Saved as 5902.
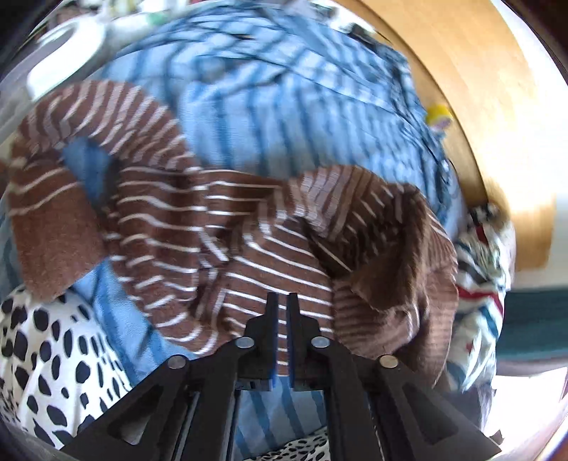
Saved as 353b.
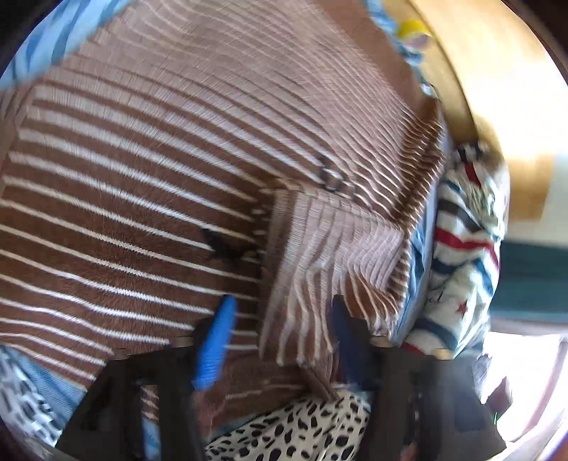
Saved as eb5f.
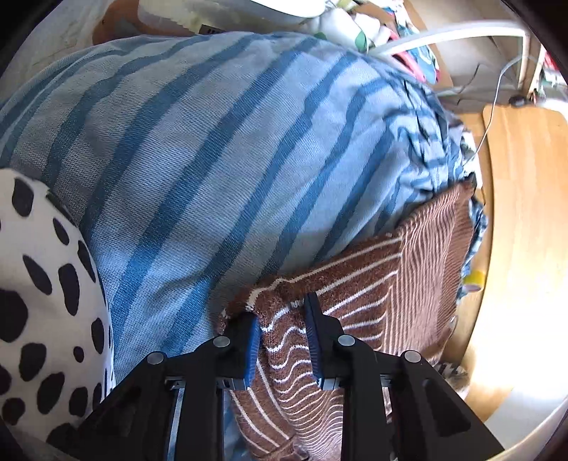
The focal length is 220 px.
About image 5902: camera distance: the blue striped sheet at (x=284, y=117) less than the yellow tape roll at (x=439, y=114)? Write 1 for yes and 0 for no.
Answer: 1
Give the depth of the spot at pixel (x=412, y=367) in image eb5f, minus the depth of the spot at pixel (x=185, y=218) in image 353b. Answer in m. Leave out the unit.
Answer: -0.091
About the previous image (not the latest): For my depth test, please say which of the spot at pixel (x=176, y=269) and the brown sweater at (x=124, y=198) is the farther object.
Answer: spot at pixel (x=176, y=269)
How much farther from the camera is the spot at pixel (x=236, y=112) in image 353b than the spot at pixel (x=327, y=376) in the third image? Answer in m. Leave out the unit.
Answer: 0.097
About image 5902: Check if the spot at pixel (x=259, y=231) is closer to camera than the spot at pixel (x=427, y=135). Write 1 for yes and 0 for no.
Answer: 1
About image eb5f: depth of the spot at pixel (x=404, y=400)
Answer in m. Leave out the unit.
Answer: 0.050
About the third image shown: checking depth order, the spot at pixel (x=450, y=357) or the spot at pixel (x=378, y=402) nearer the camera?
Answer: spot at pixel (x=378, y=402)
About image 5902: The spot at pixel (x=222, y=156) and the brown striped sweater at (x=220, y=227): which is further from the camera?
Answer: spot at pixel (x=222, y=156)
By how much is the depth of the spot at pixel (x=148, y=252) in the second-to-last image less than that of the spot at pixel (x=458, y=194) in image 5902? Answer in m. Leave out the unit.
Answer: 0.449
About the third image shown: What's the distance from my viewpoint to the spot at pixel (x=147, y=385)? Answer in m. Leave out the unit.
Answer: 0.049
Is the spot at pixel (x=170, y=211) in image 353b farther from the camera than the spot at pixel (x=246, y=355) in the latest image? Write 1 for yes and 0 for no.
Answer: 1
